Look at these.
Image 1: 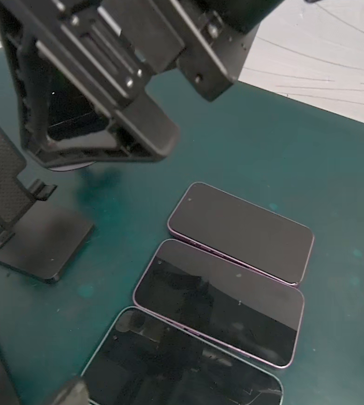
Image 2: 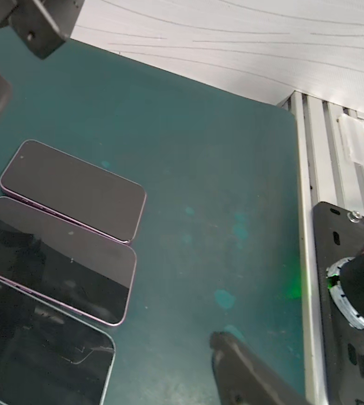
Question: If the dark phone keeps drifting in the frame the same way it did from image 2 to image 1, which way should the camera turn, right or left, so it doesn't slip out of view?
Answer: Right

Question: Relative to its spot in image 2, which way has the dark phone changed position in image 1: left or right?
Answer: Right

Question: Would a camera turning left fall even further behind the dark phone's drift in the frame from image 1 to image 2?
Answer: No

